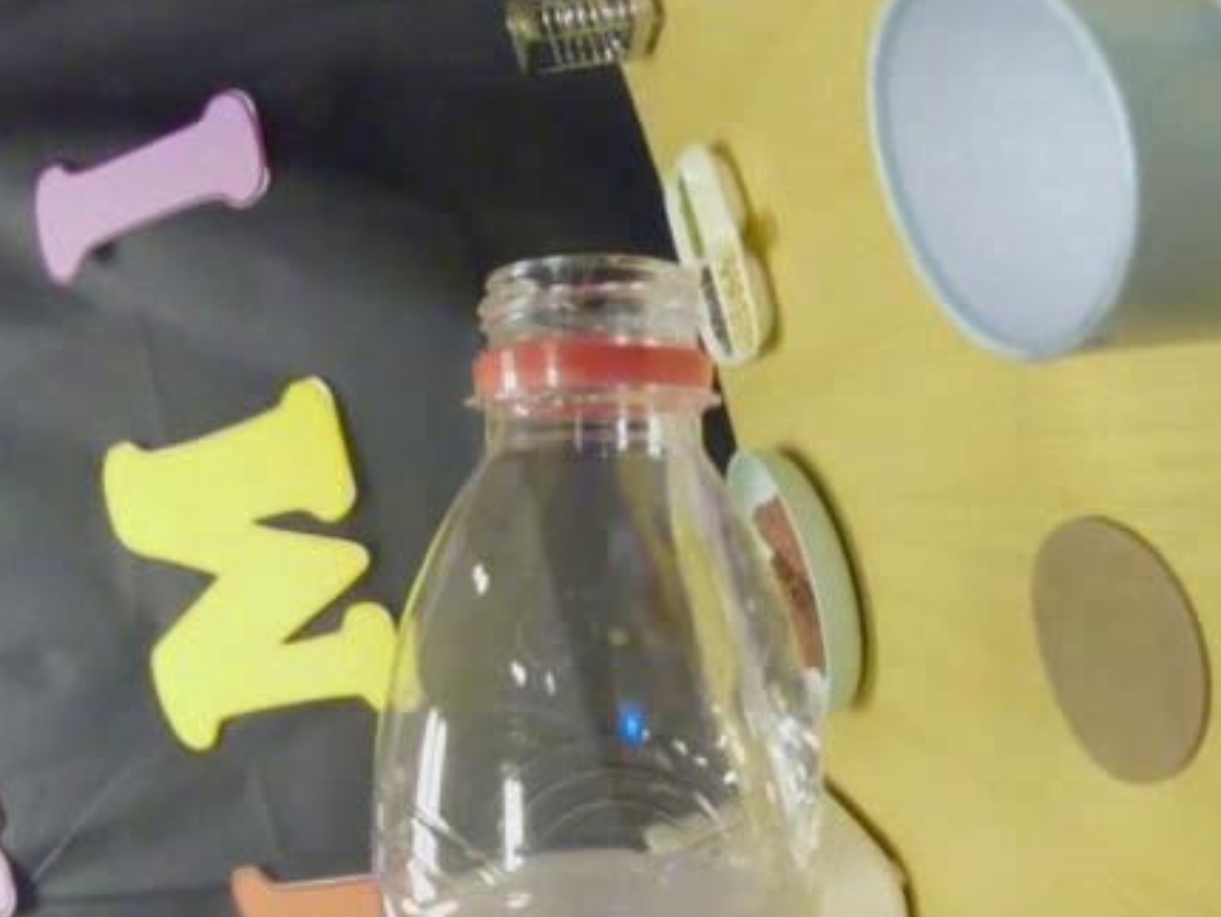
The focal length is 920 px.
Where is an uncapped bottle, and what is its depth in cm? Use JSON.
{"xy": [597, 810], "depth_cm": 10.1}
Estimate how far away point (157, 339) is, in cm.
81.4
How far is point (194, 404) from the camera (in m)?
0.817
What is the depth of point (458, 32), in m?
0.822
